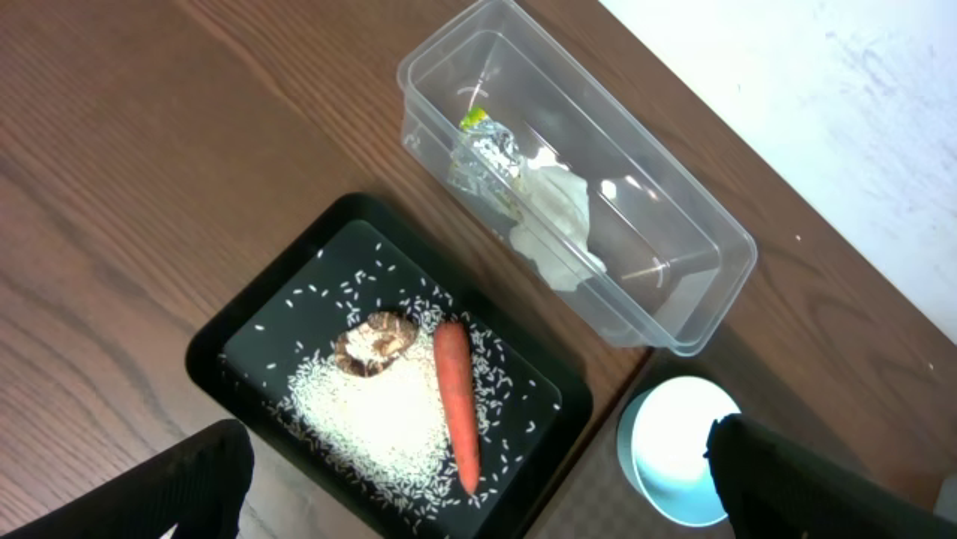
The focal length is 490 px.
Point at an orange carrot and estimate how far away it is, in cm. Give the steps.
Position in the image: (453, 358)
Edges: (447, 323), (472, 492)
Apparent size = √((472 − 447)² + (492 − 323)²) = 171 px
True size ≈ 13.4 cm
Depth = focal length × true size ÷ apparent size = 490 × 13.4 ÷ 171 = 38.4 cm
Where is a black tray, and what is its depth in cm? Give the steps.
Position in the image: (361, 234)
Edges: (264, 271), (537, 507)
Apparent size = √((537 − 264)² + (507 − 271)²) = 361 px
True size ≈ 29.1 cm
Depth = focal length × true size ÷ apparent size = 490 × 29.1 ÷ 361 = 39.5 cm
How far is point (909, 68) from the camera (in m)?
0.424
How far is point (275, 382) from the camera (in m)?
0.373
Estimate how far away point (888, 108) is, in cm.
45.5
